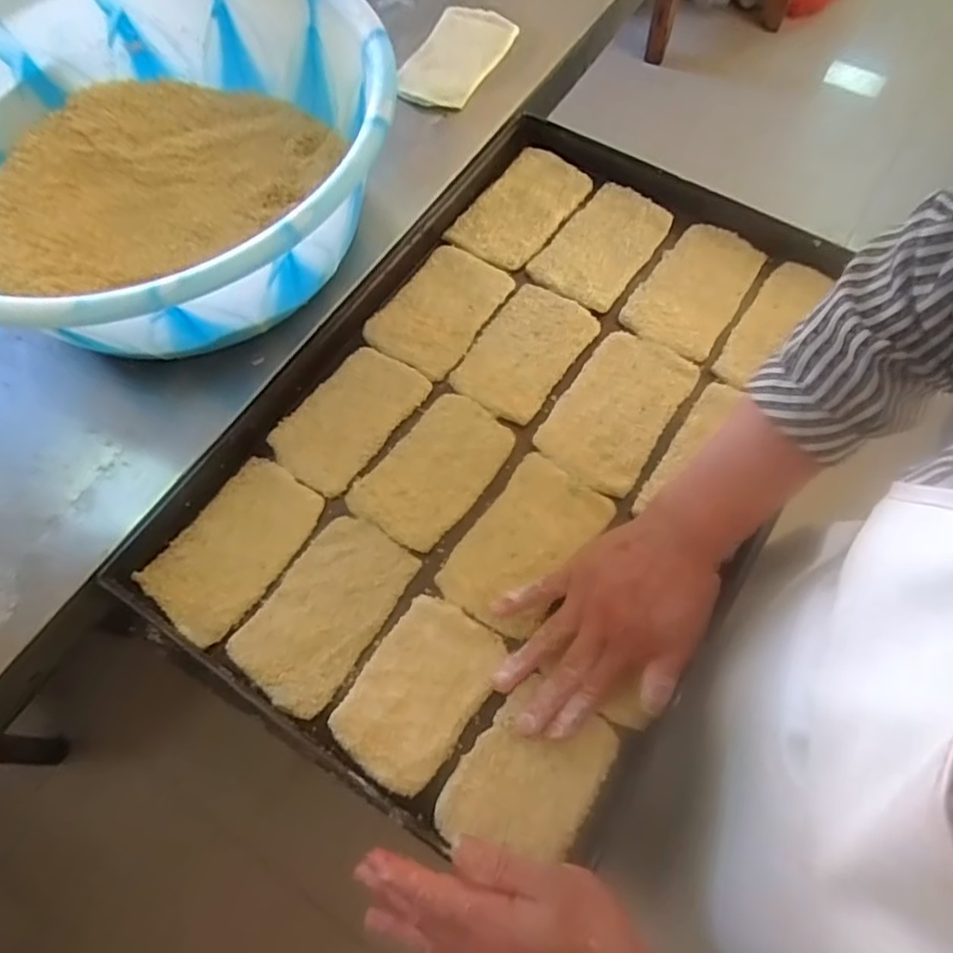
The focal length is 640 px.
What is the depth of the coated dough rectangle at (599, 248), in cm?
62.4
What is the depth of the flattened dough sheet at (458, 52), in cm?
68.0
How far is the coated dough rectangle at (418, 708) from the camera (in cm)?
47.4
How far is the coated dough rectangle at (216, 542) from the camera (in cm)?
52.1
